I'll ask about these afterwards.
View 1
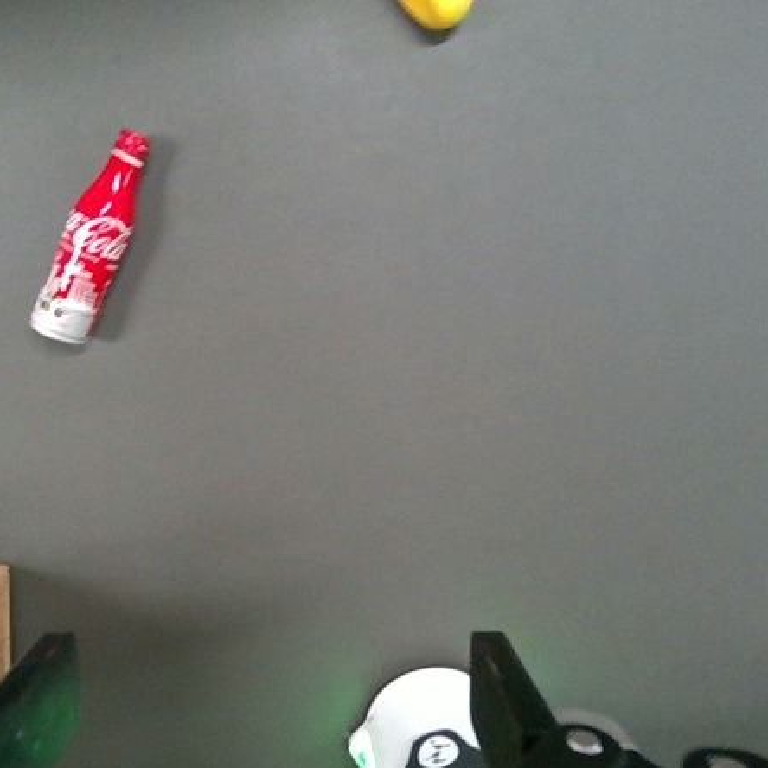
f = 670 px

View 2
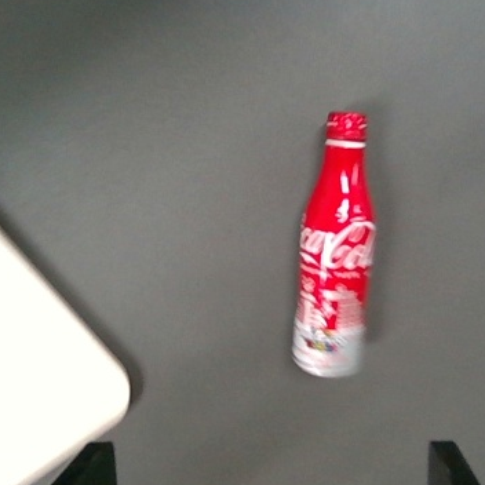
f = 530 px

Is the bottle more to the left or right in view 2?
Right

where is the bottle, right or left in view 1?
Left

